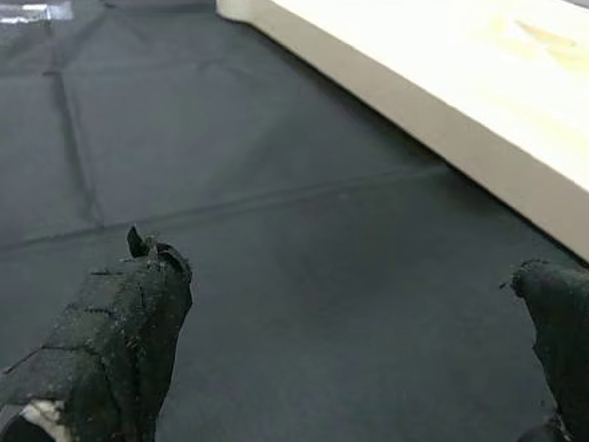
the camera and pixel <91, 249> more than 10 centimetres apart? yes
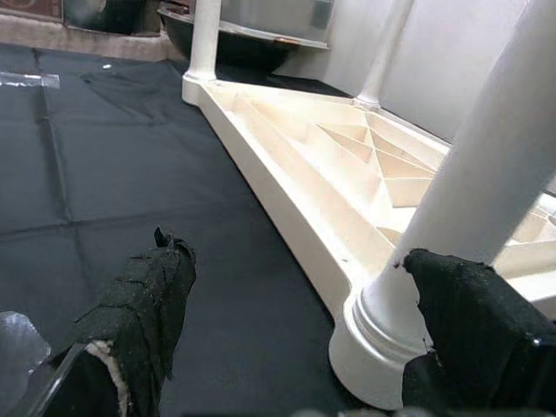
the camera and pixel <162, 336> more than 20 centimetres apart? no
